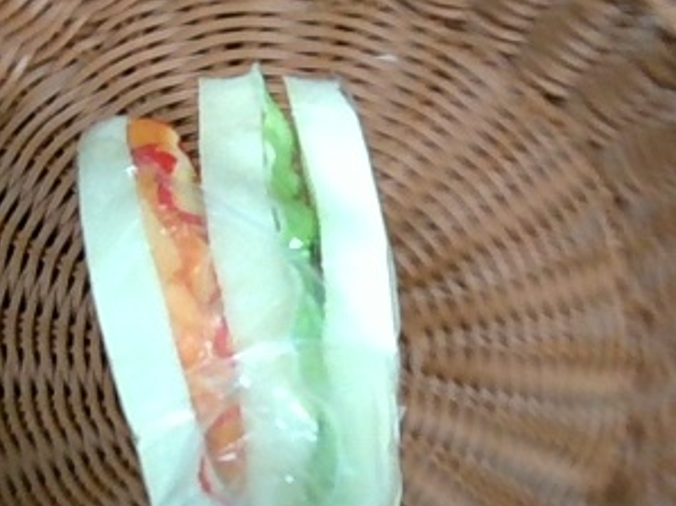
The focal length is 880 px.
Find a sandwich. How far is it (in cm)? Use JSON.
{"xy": [252, 409], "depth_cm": 12.9}
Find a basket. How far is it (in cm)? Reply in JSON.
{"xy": [577, 186], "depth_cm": 25.5}
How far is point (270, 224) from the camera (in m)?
0.143
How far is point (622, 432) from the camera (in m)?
0.261
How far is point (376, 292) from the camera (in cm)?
13.7
